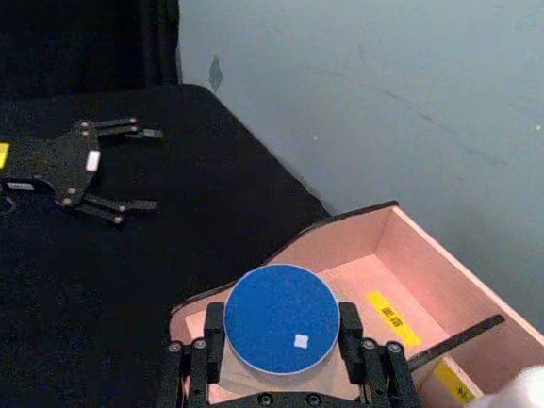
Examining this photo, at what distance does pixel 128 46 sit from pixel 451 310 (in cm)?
84.9

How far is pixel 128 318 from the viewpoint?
1.149ft

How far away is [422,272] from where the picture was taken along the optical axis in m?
0.28

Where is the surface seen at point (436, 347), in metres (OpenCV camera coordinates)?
(0.093, 0.081, 0.211)

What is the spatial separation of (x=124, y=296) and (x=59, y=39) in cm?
64.2

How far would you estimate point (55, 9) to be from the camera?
71.4cm

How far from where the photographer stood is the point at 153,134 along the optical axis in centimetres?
34.8

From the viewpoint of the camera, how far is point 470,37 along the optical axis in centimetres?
28.9

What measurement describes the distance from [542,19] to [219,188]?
0.39m

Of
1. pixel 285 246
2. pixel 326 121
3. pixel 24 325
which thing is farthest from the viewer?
pixel 326 121

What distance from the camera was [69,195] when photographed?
29.3cm

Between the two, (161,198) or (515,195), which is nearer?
(515,195)

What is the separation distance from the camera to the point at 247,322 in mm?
150

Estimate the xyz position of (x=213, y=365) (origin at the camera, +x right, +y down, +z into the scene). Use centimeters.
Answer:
(-2.1, 5.8, 13.4)

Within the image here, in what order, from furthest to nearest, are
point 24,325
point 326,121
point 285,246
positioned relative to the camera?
1. point 326,121
2. point 24,325
3. point 285,246

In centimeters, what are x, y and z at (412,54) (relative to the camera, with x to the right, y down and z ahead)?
(12.9, -13.8, 33.9)

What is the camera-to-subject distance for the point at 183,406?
0.12 metres

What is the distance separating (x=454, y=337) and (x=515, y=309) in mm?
145

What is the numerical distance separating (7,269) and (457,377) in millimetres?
414

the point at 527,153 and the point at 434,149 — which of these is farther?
the point at 434,149

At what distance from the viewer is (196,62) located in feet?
2.69

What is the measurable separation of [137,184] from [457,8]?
0.42m

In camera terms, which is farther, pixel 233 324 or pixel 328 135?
pixel 328 135
